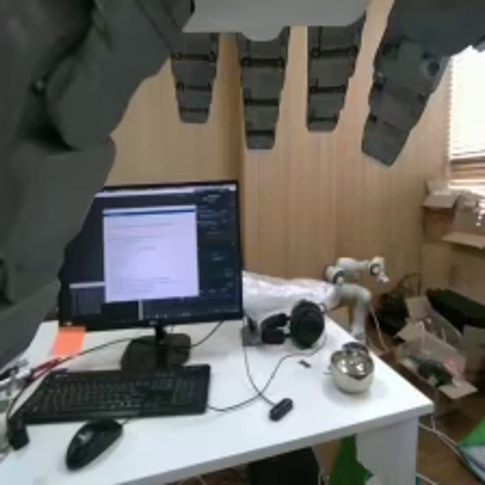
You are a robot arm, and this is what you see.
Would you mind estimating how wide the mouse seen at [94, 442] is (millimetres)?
approx. 55 mm
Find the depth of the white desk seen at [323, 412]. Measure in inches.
approx. 27.1 in
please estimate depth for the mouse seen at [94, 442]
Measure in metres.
approx. 0.581 m
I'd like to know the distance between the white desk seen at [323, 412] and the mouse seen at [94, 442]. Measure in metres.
approx. 0.493 m
